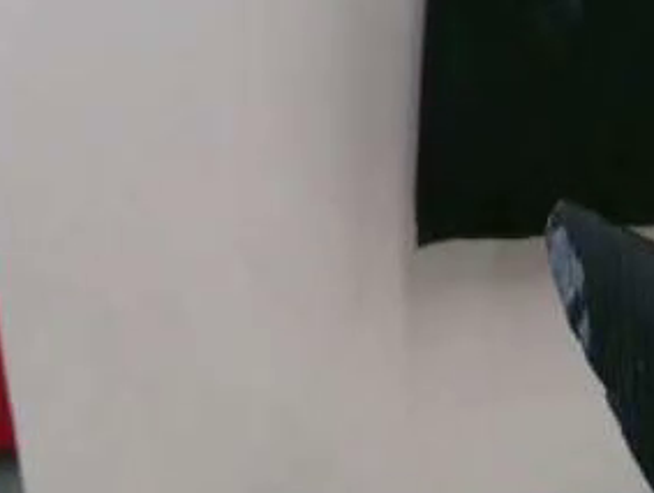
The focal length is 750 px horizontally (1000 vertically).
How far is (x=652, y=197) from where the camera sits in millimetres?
654

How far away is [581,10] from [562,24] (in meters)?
0.014

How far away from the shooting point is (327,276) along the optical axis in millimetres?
699

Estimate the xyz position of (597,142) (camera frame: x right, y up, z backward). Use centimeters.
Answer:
(20.4, 6.1, -62.1)

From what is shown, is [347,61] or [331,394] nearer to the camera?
[347,61]

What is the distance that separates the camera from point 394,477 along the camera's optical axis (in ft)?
2.579

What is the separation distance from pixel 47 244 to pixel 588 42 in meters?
0.463

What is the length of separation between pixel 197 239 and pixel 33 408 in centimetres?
21.5

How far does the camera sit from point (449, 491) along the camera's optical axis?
0.800m

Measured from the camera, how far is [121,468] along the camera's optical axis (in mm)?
741

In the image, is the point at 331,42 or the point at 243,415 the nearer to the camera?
the point at 331,42

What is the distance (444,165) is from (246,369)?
24.2cm

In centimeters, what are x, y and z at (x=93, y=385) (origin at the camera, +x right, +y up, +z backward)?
(-22.7, -10.2, -70.5)

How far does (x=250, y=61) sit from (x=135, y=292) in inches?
7.66

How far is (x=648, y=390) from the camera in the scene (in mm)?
110

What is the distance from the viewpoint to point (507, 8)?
1.925 feet

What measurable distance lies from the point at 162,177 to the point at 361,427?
0.276 metres

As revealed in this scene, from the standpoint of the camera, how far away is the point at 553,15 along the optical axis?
59.9 centimetres

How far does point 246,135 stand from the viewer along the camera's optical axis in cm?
64.2

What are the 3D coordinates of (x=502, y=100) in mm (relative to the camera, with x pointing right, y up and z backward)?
(131, 84, -607)
